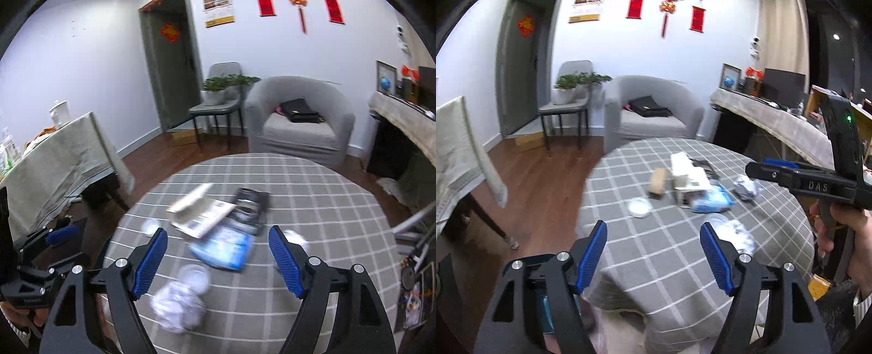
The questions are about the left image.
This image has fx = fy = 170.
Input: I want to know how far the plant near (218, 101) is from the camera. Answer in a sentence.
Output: Looking through the camera, the plant near (218, 101) is about 52.9 inches away.
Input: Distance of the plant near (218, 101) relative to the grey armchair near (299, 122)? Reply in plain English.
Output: Straight-line distance, the grey armchair near (299, 122) to the plant near (218, 101): 28.6 inches.
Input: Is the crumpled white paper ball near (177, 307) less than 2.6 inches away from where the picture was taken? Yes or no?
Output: No
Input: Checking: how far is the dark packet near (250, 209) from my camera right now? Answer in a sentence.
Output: The distance between the lens and the dark packet near (250, 209) is 9.2 inches.
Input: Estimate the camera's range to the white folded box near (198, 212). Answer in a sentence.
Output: The scene depth at the white folded box near (198, 212) is 9.1 inches.
